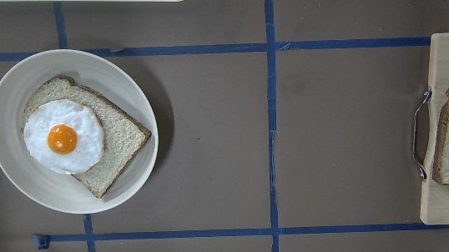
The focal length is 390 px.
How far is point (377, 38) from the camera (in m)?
0.457
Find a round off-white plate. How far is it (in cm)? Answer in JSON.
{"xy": [56, 190], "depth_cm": 48.1}
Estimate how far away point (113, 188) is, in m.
0.482
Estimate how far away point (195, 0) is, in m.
0.447
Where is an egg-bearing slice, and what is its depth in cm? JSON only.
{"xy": [63, 131], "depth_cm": 45.0}
